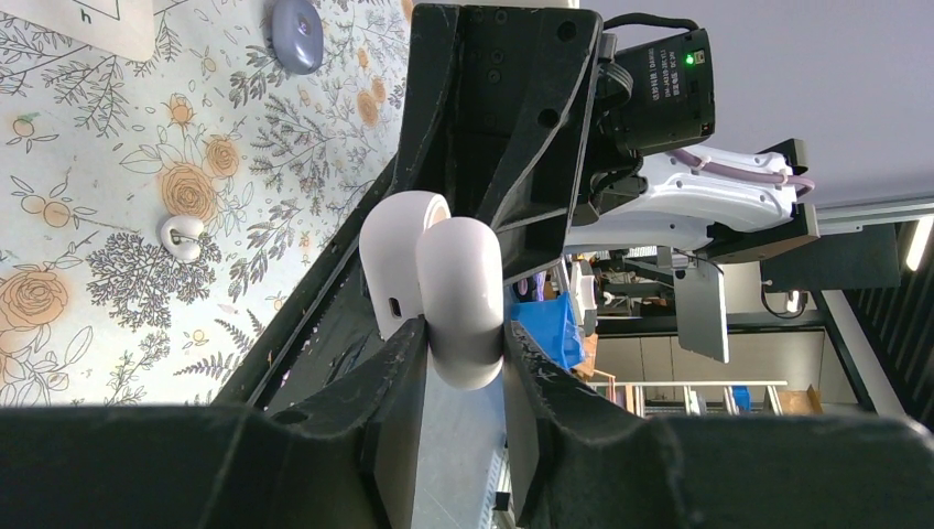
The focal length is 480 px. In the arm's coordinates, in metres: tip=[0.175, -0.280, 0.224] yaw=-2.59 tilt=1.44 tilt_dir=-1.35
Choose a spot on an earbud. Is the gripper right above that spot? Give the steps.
Earbud: at (183, 228)
Spot straight below the gripper: (51, 362)
Gap right in the picture ≈ 0.044 m
Gap up in the picture ≈ 0.088 m
Picture right, in the arm's axes = (cos(yaw), sin(yaw)) = (cos(-2.59), sin(-2.59)) = (-0.852, -0.524)
Picture up, in the arm's axes = (-sin(yaw), cos(yaw)) = (0.524, -0.852)
Move = gap right * picture right + gap up * picture up = 0.044 * (-0.852, -0.524) + 0.088 * (0.524, -0.852) = (0.009, -0.098) m
New position = tip + move = (0.175, -0.280) + (0.009, -0.098) = (0.184, -0.378) m
Length of the move = sqrt(0.009^2 + (-0.098)^2) = 0.098 m
Lined up (within 0.02 m)? 0.098 >= 0.02, so no
